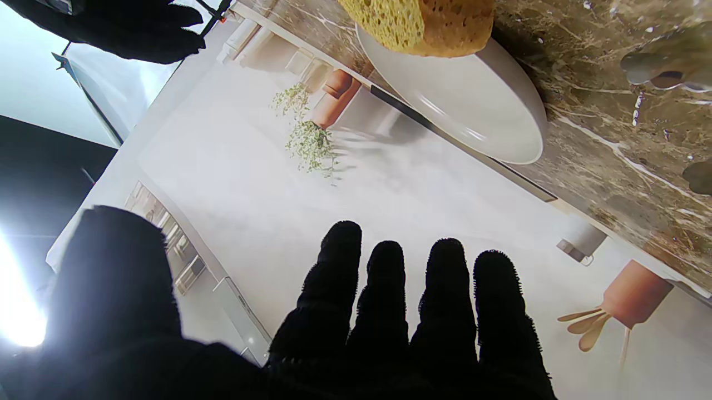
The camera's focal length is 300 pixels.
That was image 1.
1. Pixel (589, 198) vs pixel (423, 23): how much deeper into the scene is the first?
284 mm
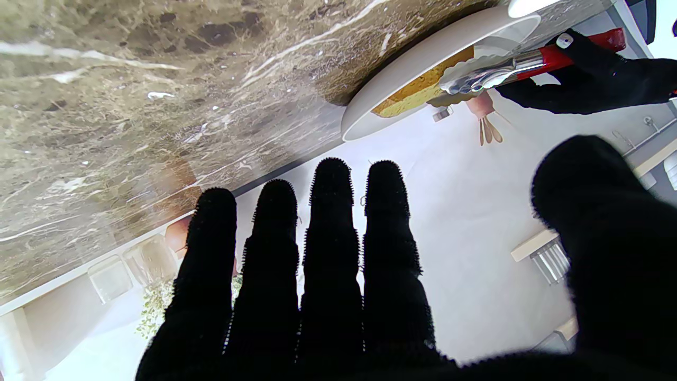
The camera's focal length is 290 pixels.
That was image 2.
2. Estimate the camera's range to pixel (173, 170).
290 mm
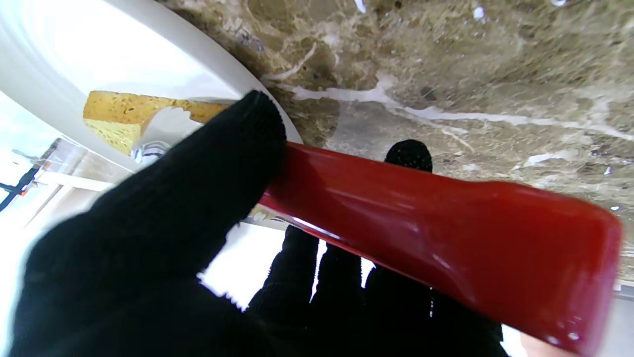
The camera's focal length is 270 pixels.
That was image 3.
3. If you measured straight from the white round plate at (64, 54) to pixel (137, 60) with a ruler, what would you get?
64 mm
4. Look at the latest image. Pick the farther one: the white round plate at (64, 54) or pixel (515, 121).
The white round plate at (64, 54)
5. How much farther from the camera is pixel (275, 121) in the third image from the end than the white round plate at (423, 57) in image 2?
634 mm
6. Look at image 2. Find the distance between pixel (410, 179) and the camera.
718 mm
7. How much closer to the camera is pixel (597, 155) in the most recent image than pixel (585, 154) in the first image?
175 mm
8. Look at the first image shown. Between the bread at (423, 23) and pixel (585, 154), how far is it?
287 mm
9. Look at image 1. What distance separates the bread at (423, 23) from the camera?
131 mm
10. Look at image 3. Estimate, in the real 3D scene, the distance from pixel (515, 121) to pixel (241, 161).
148 mm
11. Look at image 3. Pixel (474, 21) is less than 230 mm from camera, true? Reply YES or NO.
YES
